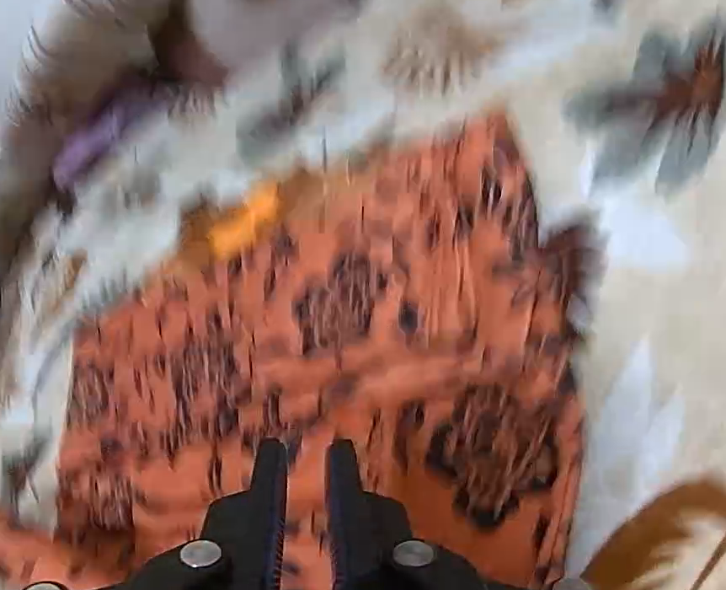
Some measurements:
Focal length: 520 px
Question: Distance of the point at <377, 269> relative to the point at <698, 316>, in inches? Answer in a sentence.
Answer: The actual distance between the point at <698, 316> and the point at <377, 269> is close to 8.2 inches.

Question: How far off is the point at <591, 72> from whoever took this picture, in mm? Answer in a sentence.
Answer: From the lens, the point at <591, 72> is about 340 millimetres away.

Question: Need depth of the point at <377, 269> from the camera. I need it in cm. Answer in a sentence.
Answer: Along the camera's viewing axis, the point at <377, 269> is 35.0 centimetres out.

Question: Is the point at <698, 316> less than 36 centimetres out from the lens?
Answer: yes

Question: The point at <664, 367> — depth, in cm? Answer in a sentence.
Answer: Along the camera's viewing axis, the point at <664, 367> is 23.6 centimetres out.

